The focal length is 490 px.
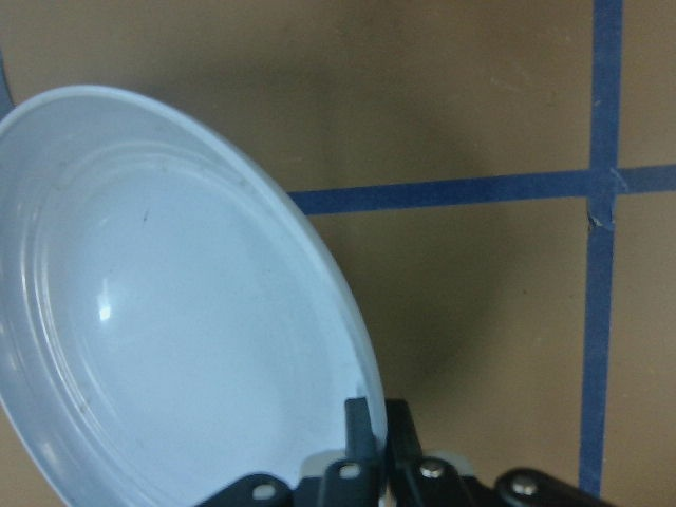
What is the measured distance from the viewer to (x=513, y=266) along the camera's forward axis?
195 millimetres

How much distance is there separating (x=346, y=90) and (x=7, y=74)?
14.1cm

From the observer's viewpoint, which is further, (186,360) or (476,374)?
(476,374)

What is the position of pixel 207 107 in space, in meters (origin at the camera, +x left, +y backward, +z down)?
(0.054, -0.193, -0.056)

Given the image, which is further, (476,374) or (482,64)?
(476,374)

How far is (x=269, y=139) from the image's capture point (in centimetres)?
19.3

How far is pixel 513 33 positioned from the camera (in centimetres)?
17.5

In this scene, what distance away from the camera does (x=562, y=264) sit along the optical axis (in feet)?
0.634

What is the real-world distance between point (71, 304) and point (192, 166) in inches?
3.41

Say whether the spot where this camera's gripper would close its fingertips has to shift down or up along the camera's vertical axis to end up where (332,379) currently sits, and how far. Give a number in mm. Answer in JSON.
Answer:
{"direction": "up", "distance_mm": 20}

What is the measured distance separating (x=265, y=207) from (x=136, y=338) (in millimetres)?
82

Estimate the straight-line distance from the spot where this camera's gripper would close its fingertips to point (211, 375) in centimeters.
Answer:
6.1

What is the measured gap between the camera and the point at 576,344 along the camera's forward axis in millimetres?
201

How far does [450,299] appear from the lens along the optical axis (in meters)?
0.201

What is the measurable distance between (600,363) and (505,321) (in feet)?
0.144

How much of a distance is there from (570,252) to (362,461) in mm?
122

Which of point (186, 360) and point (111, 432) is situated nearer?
point (186, 360)

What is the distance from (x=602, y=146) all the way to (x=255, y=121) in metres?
0.132

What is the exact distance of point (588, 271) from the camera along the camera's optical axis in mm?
193

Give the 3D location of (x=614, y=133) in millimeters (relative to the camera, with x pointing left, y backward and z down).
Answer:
(-100, -180, -43)

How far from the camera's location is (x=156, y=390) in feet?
0.606

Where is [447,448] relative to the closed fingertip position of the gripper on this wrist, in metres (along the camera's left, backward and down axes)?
(-0.035, -0.059, 0.029)

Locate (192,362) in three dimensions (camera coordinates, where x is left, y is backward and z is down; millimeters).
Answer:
(54, -173, 40)

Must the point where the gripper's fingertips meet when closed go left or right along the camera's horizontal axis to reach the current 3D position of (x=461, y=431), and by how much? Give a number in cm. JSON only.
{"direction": "right", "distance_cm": 4.1}

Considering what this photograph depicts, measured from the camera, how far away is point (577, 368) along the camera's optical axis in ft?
0.668
